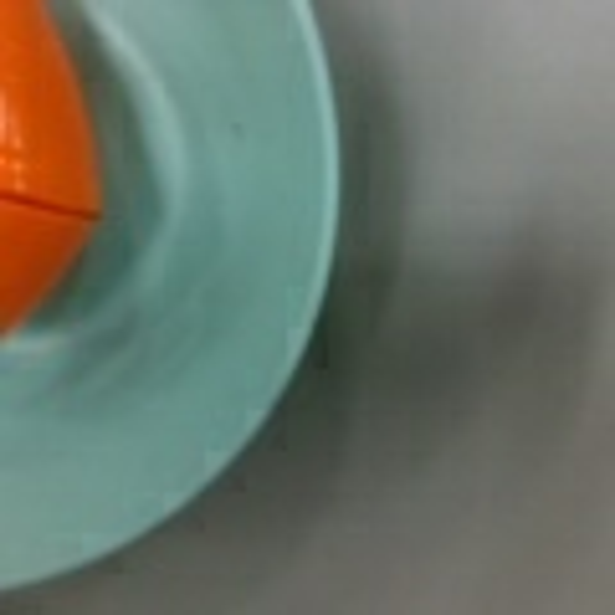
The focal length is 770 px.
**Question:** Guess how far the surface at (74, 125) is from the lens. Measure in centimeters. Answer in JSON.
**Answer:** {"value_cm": 13.2}

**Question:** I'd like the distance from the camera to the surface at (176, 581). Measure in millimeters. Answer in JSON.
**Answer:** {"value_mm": 175}

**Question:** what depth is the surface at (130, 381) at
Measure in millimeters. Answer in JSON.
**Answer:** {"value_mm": 151}

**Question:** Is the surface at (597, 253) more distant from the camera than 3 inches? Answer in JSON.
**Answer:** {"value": true}

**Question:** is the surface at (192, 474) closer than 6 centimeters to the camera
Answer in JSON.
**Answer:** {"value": false}

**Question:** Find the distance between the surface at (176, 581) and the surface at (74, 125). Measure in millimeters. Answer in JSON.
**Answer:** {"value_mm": 101}

